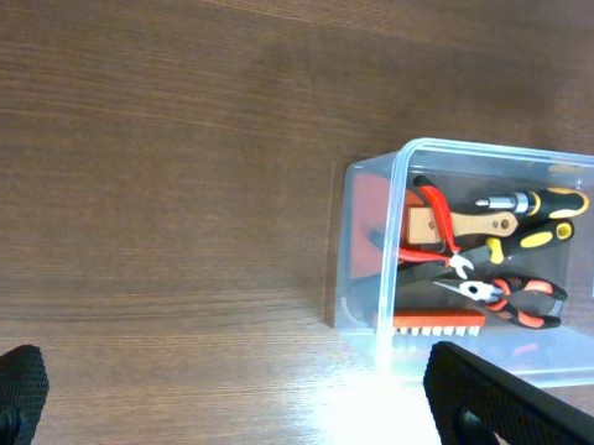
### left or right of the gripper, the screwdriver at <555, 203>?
right

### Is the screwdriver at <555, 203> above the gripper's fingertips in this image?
yes

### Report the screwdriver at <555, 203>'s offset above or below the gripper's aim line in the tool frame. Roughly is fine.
9 centimetres down

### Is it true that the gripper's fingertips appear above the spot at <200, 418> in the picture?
yes

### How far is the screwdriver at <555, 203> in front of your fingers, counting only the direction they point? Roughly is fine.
~30 centimetres

